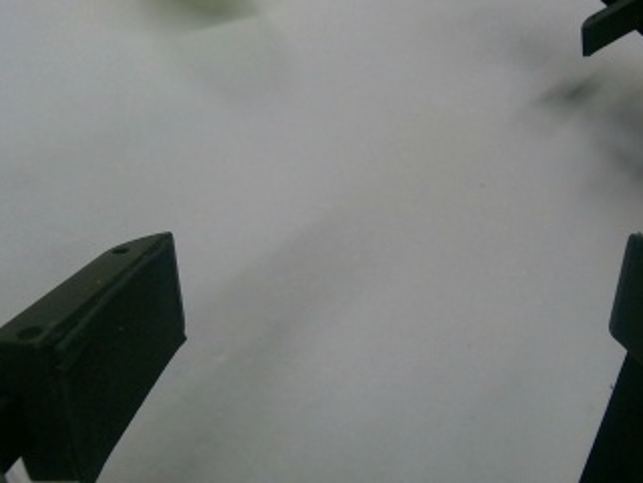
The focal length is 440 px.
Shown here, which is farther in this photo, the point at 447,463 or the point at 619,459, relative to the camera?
the point at 619,459

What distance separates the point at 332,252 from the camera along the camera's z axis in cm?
18.9

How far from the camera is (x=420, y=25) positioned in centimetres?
30.2

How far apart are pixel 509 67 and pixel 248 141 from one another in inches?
8.77

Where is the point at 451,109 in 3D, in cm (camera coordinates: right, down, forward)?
(8.1, -8.2, 26.6)

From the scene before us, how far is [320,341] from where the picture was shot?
16.8 cm

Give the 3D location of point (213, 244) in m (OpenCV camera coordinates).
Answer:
(-0.042, 0.001, 0.173)

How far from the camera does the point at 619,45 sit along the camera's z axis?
0.400 meters

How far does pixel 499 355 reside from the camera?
19.0cm

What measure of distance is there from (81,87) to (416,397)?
0.189m

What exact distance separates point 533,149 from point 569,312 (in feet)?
0.372

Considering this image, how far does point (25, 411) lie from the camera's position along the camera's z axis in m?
0.059

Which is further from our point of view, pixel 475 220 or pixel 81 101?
pixel 475 220

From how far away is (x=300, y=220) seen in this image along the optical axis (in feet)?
0.628

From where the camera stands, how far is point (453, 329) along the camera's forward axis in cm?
18.9

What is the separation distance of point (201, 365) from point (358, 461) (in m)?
0.064

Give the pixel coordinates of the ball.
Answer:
[195, 7]

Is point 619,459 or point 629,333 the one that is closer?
point 629,333
